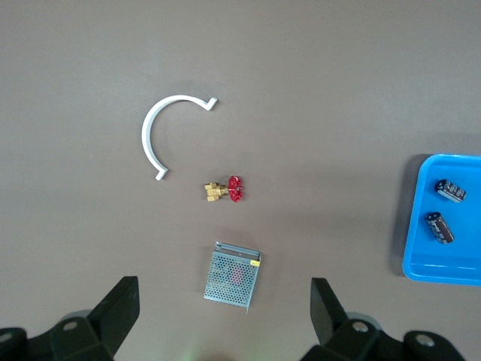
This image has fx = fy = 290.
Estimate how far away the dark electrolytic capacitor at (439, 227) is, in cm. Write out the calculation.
True size ≈ 6.9 cm
Edges: (430, 213), (448, 242)
Size in the image = √((448 − 430)² + (242 − 213)²) = 34 px
Distance from the camera = focal length × true size / size in the image = 290 × 6.9 / 34 = 58.9 cm
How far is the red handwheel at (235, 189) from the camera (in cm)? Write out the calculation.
True size ≈ 5.0 cm
Edges: (235, 176), (235, 201)
Size in the image = 201 − 176 = 25 px
Distance from the camera = focal length × true size / size in the image = 290 × 5.0 / 25 = 58.0 cm
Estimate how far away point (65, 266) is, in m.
0.655
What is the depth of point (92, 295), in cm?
66.6
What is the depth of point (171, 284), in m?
0.654
